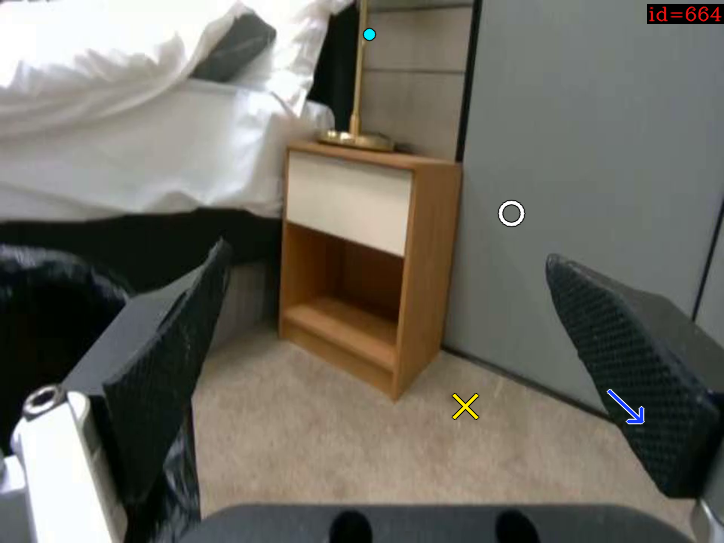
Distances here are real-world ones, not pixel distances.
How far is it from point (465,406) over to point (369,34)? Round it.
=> 0.84 metres
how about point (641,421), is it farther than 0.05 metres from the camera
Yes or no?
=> Yes
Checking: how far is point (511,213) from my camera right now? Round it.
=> 0.96 metres
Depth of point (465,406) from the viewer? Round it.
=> 0.90 metres
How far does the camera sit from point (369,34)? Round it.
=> 1.10 metres
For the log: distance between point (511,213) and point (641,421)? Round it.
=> 0.95 metres
